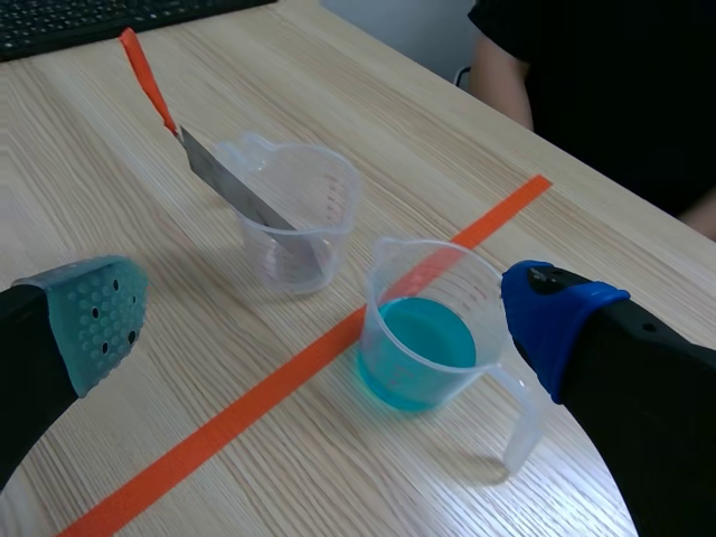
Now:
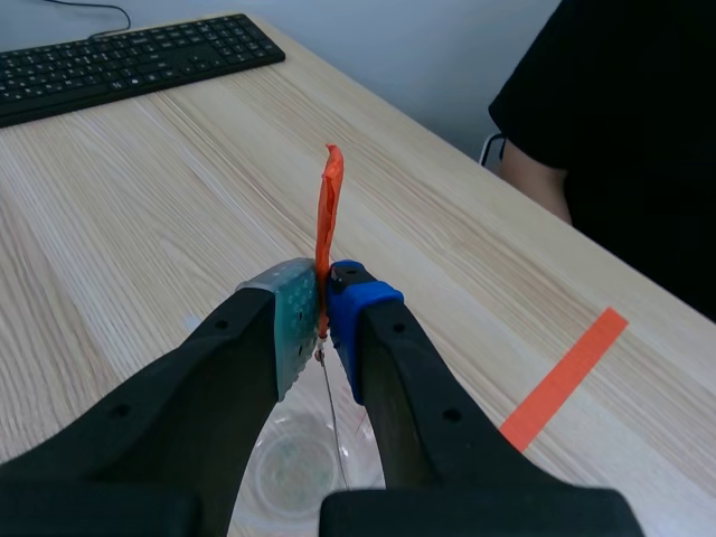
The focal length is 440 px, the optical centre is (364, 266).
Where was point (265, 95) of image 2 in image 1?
[263, 28]
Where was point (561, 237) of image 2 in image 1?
[505, 128]
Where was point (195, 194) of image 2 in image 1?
[211, 98]
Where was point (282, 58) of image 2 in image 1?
[275, 1]
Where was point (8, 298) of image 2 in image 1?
[80, 165]
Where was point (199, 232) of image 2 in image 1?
[217, 124]
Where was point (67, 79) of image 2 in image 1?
[98, 14]
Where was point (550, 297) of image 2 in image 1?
[493, 166]
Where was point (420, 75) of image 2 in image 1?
[398, 16]
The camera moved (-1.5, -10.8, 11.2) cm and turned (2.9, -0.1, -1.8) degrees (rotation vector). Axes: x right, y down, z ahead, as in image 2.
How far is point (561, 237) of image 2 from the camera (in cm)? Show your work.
In image 1: (505, 128)
Lens distortion: small
With the camera's turn undone = (505, 128) rotated by (-2.9, 0.1, 1.8) degrees = (508, 156)
Shift in y = 156 - 237 = -81 px
Pixels from centre = 156 - 266 = -110 px
Depth = (focal length × move down - pixels from centre × move ahead) / shift = (440 × (-10.8) - (-110) × 11.2) / (-81) = (-4752 - (-1232)) / (-81) = -3520 / (-81) = 43.5 cm
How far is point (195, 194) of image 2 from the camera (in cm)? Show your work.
In image 1: (211, 98)
Lens distortion: small
With the camera's turn undone = (211, 98) rotated by (-2.9, 0.1, 1.8) degrees = (220, 119)
Shift in y = 119 - 194 = -75 px
Pixels from centre = 119 - 266 = -147 px
Depth = (focal length × move down - pixels from centre × move ahead) / shift = (440 × (-10.8) - (-147) × 11.2) / (-75) = (-4752 - (-1646.4)) / (-75) = -3105.6 / (-75) = 41.4 cm
